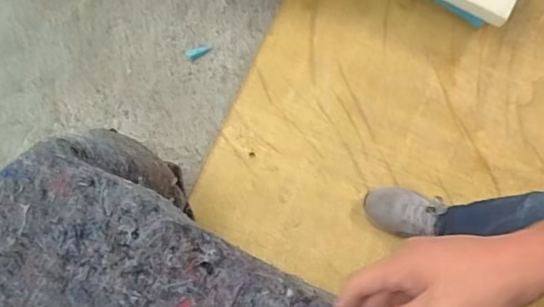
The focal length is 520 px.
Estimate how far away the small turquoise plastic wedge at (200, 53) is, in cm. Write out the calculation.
Edge pixels: (188, 60), (211, 46)
Physical size ≈ 6.4 cm
Size in pixels = √((211 − 188)² + (60 − 46)²) = 27 px
Depth = focal length × physical size ÷ size in pixels = 520 × 6.4 ÷ 27 = 123.3 cm
